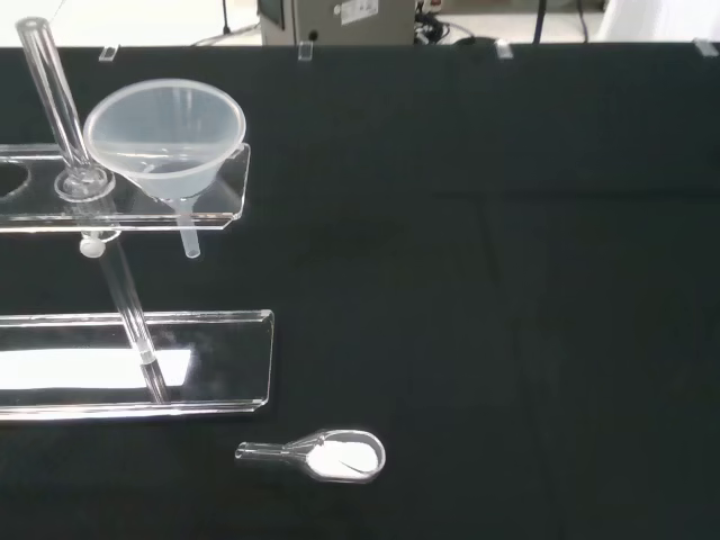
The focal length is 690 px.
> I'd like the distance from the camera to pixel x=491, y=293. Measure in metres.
0.619 m.
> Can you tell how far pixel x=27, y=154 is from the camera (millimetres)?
The camera is 437 mm from pixel x=27, y=154.
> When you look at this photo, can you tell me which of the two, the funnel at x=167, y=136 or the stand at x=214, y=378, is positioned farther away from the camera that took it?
The stand lies farther out.
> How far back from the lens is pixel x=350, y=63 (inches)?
36.0 in from the camera.
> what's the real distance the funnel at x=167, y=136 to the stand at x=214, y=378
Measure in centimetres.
Around 20.8 cm.
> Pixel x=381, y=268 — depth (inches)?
Depth: 25.2 in.
